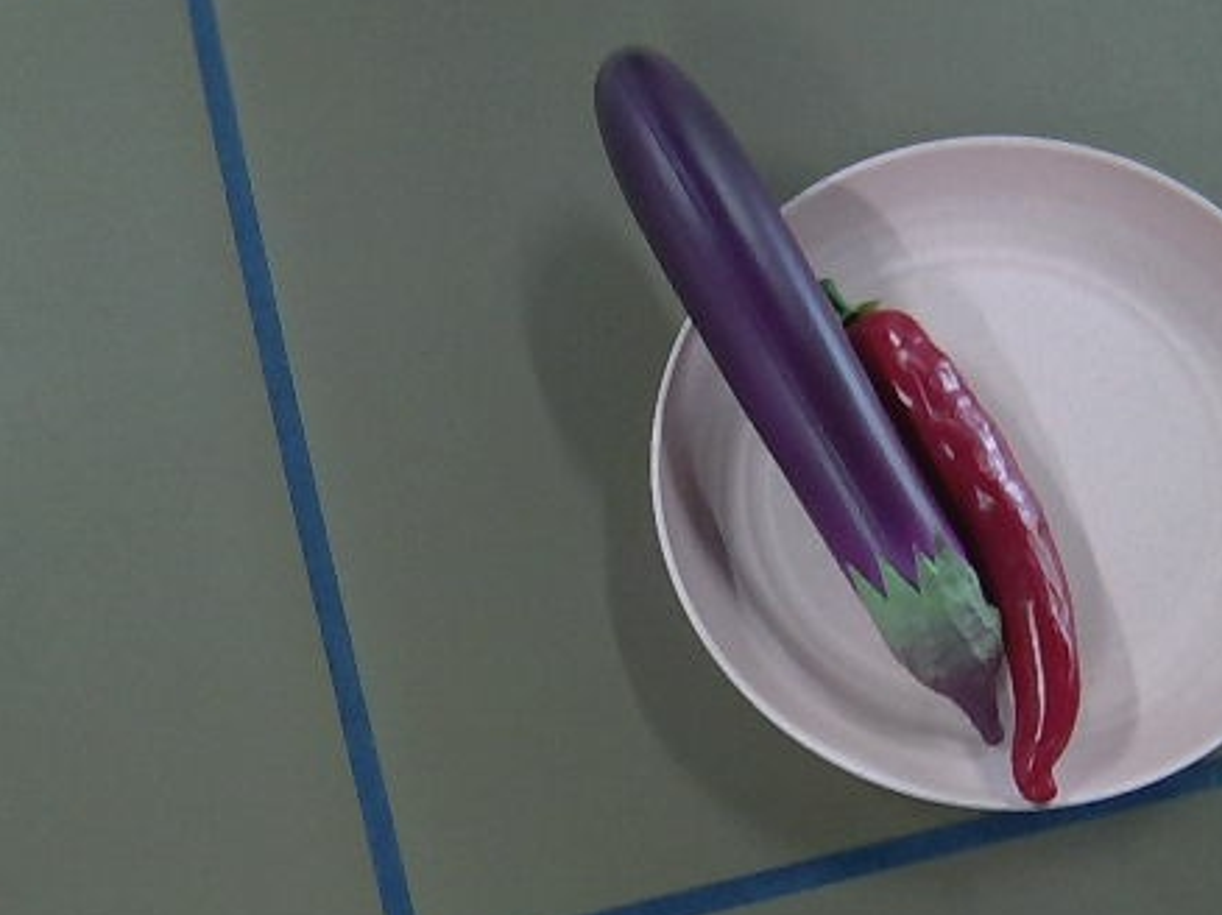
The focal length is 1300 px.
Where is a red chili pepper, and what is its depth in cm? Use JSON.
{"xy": [997, 517], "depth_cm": 41.5}
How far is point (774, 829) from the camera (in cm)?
44.0
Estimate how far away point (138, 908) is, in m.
0.447
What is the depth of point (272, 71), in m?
0.487
